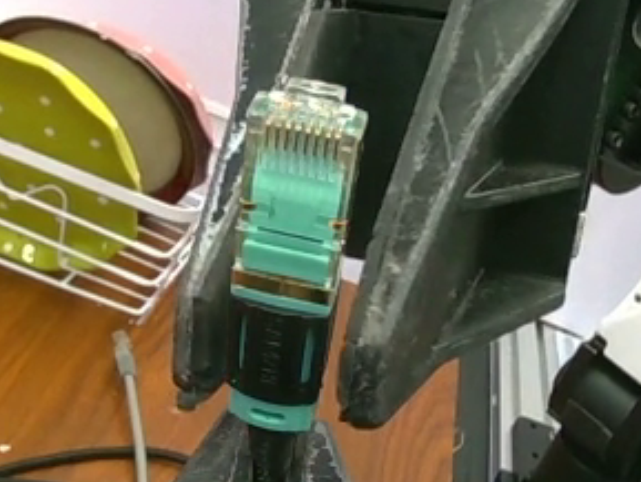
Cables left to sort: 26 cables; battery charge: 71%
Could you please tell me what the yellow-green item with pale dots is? It is a plate with a scalloped edge.
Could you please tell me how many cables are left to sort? 26 cables
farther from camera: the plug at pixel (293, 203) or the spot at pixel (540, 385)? spot at pixel (540, 385)
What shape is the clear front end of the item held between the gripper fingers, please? Roughly rectangular
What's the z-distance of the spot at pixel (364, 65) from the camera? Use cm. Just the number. 17.3
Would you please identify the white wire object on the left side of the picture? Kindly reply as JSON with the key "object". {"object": "dish rack"}
